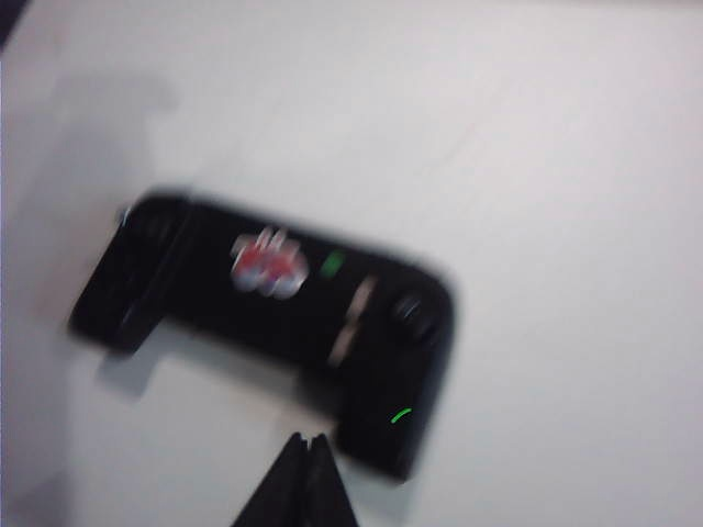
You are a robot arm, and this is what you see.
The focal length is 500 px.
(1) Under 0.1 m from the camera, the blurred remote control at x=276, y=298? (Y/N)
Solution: N
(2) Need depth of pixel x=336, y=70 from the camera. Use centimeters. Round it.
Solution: 34 cm
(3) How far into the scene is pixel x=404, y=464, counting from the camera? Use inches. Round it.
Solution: 9 in
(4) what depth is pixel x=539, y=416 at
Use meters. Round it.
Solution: 0.25 m
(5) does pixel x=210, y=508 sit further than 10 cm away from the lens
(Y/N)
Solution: Y
